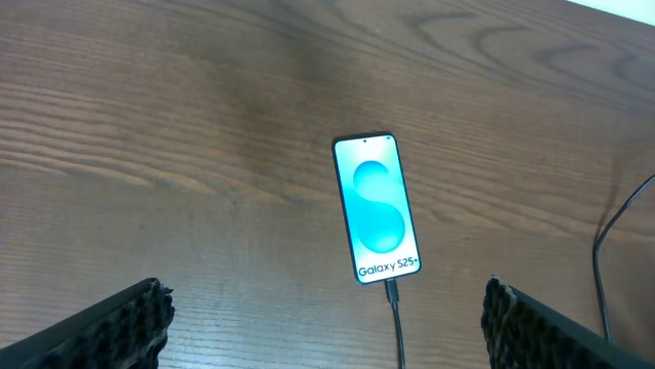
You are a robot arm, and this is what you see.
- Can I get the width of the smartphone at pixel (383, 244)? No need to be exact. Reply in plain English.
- 7 cm wide.
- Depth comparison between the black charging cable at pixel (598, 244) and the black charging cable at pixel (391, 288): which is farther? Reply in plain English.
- That would be the black charging cable at pixel (598, 244).
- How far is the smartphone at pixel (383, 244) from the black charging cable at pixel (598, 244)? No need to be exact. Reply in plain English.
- The distance is about 30 cm.
